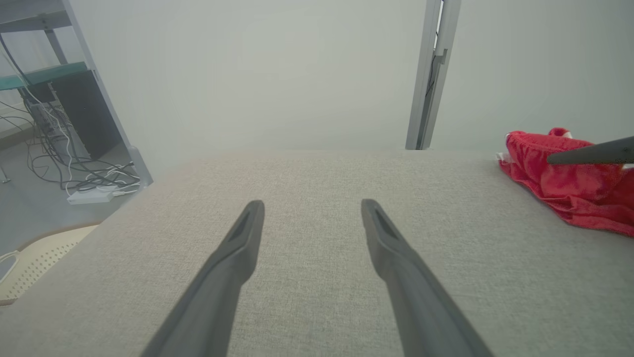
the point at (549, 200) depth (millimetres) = 258
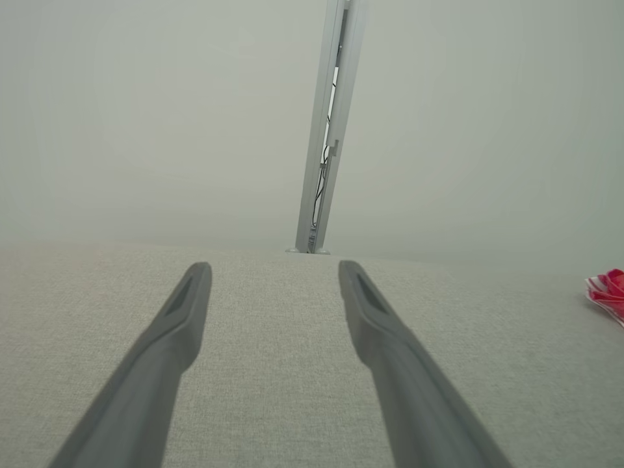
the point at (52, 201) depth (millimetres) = 648
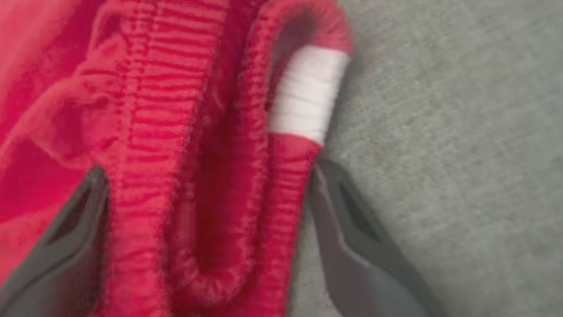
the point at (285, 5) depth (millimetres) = 99
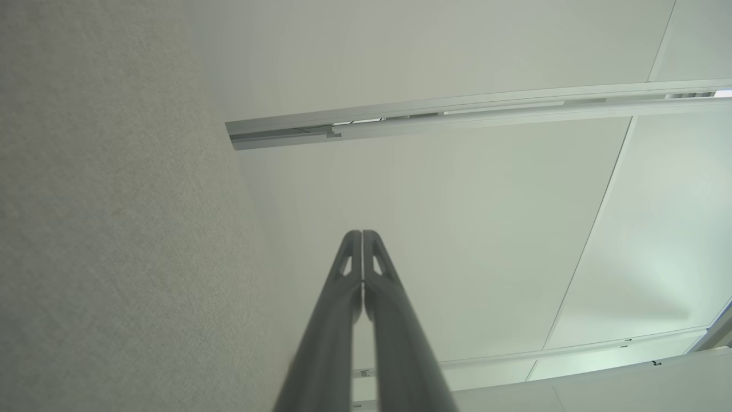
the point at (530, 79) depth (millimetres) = 637
